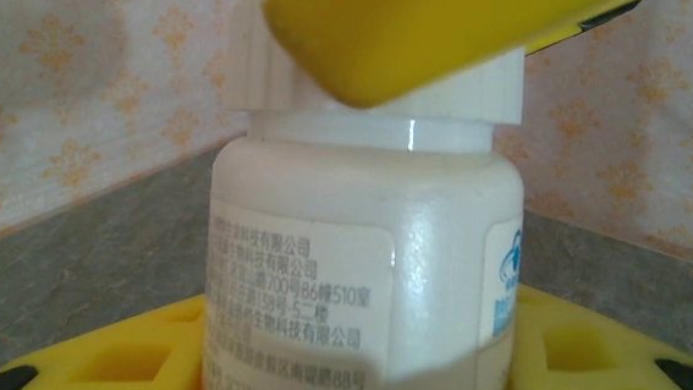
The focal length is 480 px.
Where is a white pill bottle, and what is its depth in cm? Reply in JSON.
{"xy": [367, 251], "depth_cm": 5.3}
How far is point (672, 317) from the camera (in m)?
0.405
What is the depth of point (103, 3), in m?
0.478
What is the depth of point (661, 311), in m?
0.410
